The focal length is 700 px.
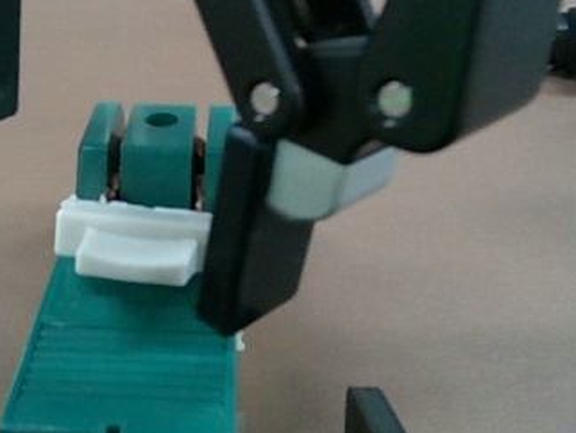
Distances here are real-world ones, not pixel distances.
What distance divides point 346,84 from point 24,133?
20.8 centimetres

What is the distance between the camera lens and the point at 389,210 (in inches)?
9.61

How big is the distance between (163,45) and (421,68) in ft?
0.968

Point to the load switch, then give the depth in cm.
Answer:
[122, 382], 13.0 cm

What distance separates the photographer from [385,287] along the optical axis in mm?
209

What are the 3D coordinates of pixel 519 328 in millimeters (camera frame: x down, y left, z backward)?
(30, -61, -199)

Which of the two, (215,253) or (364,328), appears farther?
(364,328)

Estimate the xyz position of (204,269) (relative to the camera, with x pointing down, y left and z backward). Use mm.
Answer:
(10, 15, -126)

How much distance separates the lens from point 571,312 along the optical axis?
8.12 inches

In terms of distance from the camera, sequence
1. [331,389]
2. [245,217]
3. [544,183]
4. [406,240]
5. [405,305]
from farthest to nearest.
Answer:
[544,183], [406,240], [405,305], [331,389], [245,217]

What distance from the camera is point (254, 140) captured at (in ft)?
0.361

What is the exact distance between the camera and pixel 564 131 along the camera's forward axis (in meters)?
0.305

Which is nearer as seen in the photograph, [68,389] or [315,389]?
[68,389]

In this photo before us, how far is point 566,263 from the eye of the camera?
0.226 meters

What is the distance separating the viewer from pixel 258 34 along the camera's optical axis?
4.00 inches

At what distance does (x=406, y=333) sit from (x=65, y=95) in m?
0.194

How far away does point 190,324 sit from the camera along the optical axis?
0.473 feet

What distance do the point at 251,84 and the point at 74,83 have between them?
0.777ft
